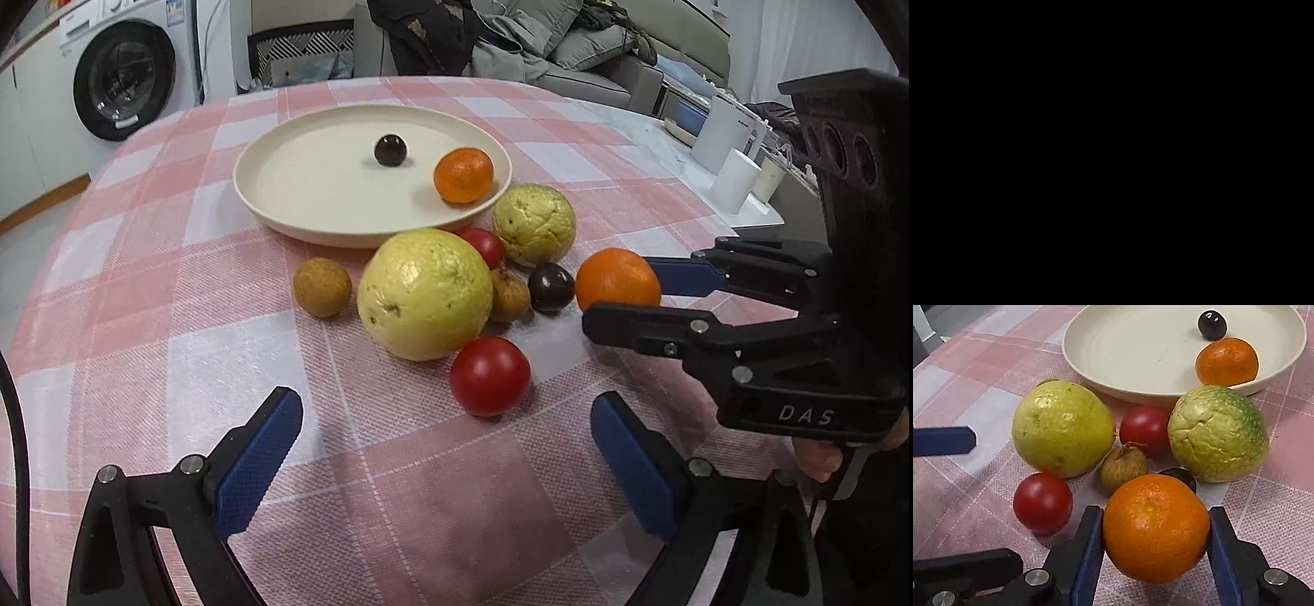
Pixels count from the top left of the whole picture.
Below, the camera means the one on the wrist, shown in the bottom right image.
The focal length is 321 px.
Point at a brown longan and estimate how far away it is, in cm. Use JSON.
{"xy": [1124, 470], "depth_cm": 15.7}
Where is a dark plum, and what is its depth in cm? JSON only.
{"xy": [1211, 324], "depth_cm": 24.5}
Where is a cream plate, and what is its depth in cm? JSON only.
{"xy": [1140, 339], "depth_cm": 27.0}
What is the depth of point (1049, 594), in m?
0.07
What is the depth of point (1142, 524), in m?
0.10
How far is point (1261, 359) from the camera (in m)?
0.23
